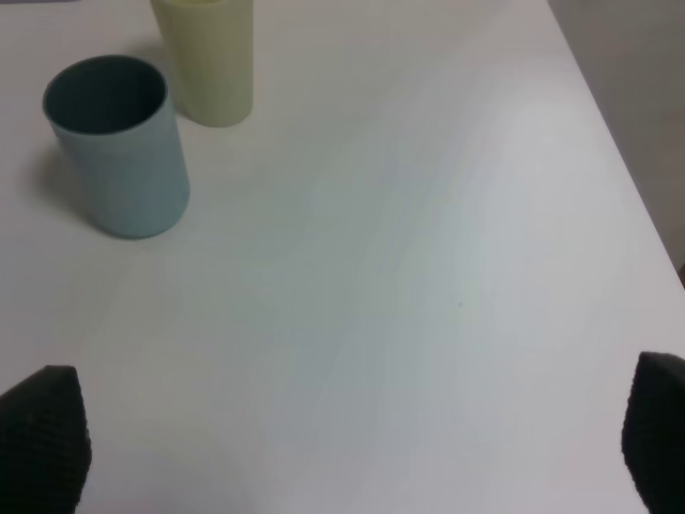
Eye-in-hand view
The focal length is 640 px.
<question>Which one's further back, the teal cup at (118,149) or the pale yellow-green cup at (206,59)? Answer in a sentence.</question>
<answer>I think the pale yellow-green cup.</answer>
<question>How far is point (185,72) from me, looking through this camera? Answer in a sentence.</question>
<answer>It's roughly 44.8 centimetres from the lens.</answer>
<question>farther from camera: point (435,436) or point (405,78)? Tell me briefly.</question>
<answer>Point (405,78), by depth.</answer>
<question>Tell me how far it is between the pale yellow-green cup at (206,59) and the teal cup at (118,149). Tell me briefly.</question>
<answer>Close to 11.2 centimetres.</answer>
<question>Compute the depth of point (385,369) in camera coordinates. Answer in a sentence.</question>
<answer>The camera is 38.0 centimetres from point (385,369).</answer>
